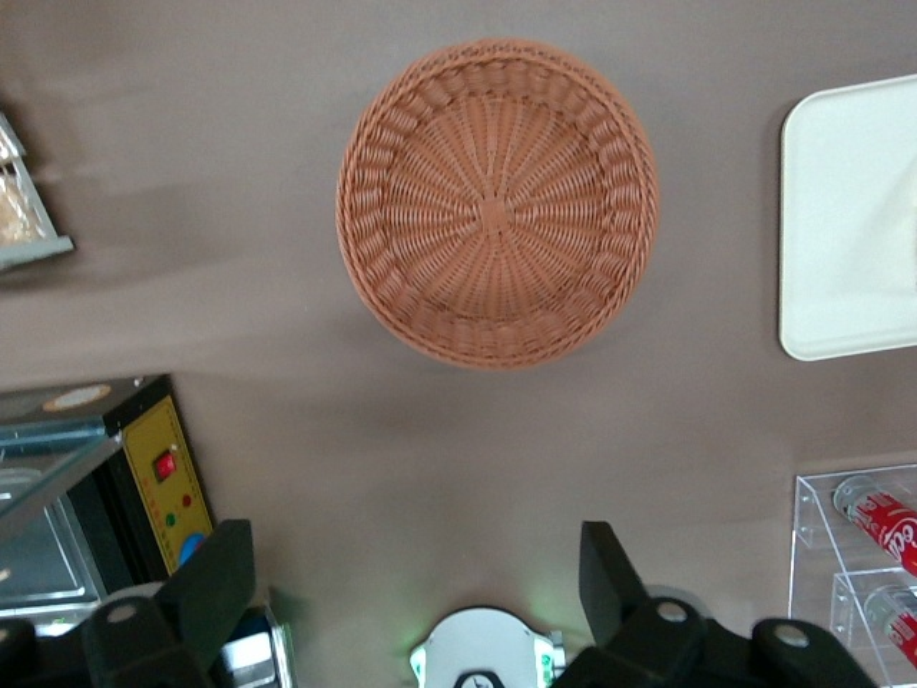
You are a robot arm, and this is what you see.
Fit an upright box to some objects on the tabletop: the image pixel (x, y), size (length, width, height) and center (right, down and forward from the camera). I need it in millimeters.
- round wicker basket: [497, 202]; [282, 281, 60]; [35, -123, 531] mm

